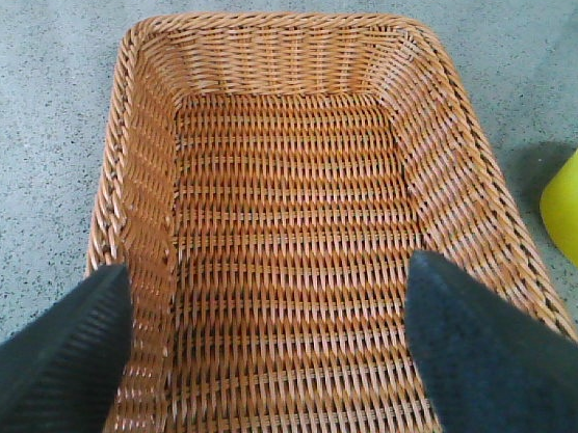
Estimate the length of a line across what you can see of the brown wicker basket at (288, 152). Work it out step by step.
Physical size ≈ 24.4 cm
Opposite edges: (93, 222), (521, 222)
Apparent size = 521 − 93 = 428 px
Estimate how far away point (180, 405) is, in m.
0.28
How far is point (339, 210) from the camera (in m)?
0.36
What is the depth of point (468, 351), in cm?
8.5
